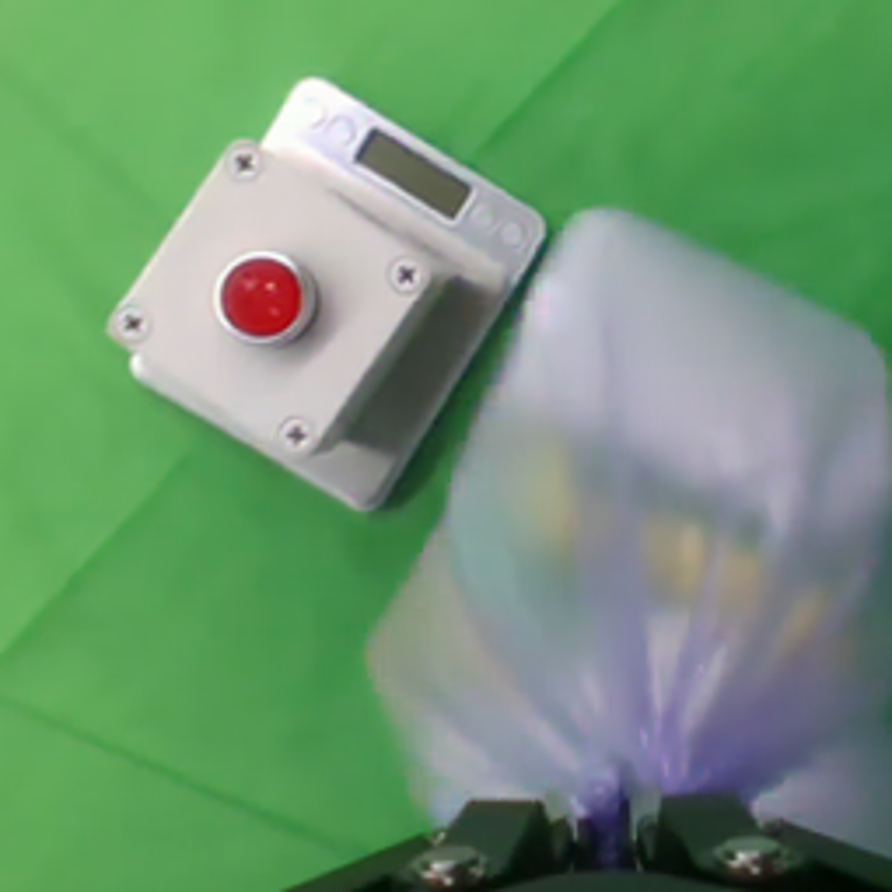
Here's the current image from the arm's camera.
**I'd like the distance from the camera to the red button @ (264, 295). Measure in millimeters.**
It's about 470 mm away.

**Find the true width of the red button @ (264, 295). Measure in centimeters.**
I'd estimate 2.7 cm.

